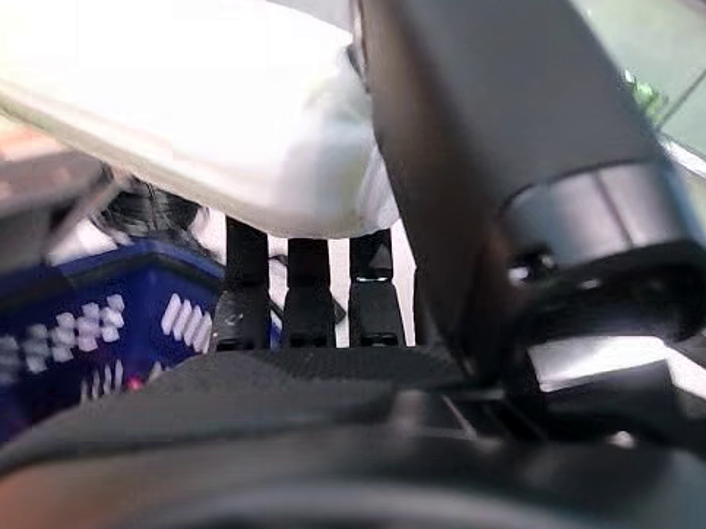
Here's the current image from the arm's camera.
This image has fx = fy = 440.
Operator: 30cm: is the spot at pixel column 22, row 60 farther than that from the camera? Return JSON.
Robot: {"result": false}
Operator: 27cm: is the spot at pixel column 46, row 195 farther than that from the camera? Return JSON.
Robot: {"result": true}
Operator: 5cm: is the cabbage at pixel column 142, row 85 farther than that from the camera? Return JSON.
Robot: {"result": true}
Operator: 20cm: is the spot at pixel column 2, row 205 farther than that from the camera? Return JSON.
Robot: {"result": true}
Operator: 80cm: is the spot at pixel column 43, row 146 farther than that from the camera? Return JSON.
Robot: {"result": false}
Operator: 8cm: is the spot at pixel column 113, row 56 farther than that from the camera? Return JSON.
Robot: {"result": true}
